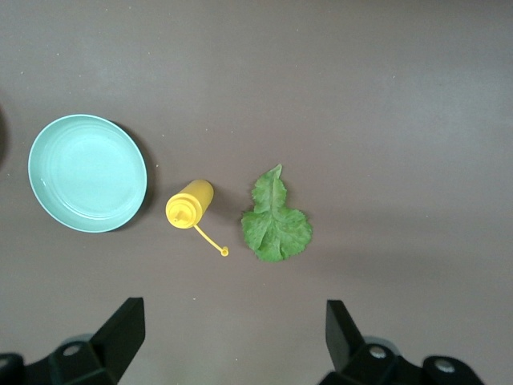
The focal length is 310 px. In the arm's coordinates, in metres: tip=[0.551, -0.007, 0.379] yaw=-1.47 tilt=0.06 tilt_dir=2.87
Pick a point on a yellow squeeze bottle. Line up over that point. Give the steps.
Yellow squeeze bottle: pixel (186, 208)
Where the gripper would land: (254, 191)
Offset right in the image ≈ -0.083 m
Offset up in the image ≈ 0.003 m
Image right, in the arm's axes = (cos(yaw), sin(yaw)) = (cos(-1.47), sin(-1.47)) = (0.101, -0.995)
Image up, in the arm's axes = (-sin(yaw), cos(yaw)) = (0.995, 0.101)
Move = offset right * image right + offset up * image up = -0.083 * (0.101, -0.995) + 0.003 * (0.995, 0.101) = (-0.005, 0.083) m
Goal = tip + move = (0.551, -0.007) + (-0.005, 0.083) = (0.546, 0.076) m
Length of the move = sqrt((-0.005)^2 + 0.083^2) = 0.083 m
Lined up before moving (within 0.02 m)? 0.083 >= 0.02, so no
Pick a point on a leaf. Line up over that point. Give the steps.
Leaf: pixel (276, 230)
Where the gripper would land: (254, 191)
Offset right in the image ≈ 0.037 m
Offset up in the image ≈ -0.068 m
Image right, in the arm's axes = (cos(yaw), sin(yaw)) = (cos(-1.47), sin(-1.47)) = (0.101, -0.995)
Image up, in the arm's axes = (-sin(yaw), cos(yaw)) = (0.995, 0.101)
Move = offset right * image right + offset up * image up = 0.037 * (0.101, -0.995) + (-0.068) * (0.995, 0.101) = (-0.064, -0.044) m
Goal = tip + move = (0.551, -0.007) + (-0.064, -0.044) = (0.487, -0.051) m
Length of the move = sqrt((-0.064)^2 + (-0.044)^2) = 0.078 m
Lined up before moving (within 0.02 m)? 0.078 >= 0.02, so no
